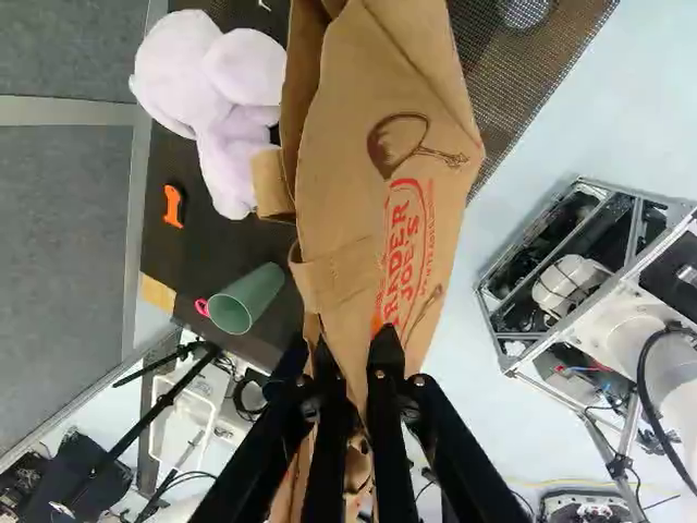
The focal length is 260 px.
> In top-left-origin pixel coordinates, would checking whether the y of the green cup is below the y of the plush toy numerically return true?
No
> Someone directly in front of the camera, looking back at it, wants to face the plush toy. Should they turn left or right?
Right
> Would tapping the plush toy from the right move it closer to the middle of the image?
No
